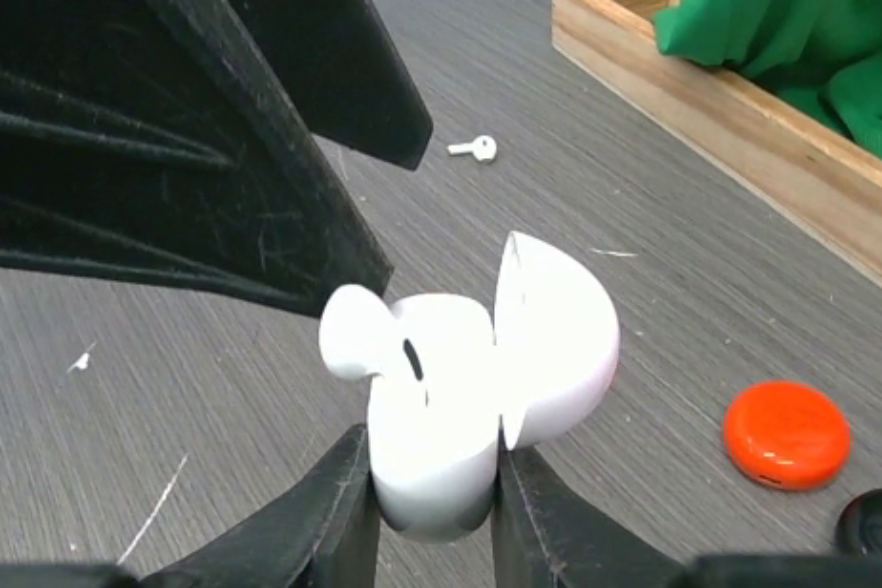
<question>How far should the jaws open to grab the orange puck? No need to be exact.</question>
<answer>5 centimetres</answer>
<question>What's the camera depth reading for the orange puck? No need to be exact.</question>
<answer>31 centimetres</answer>
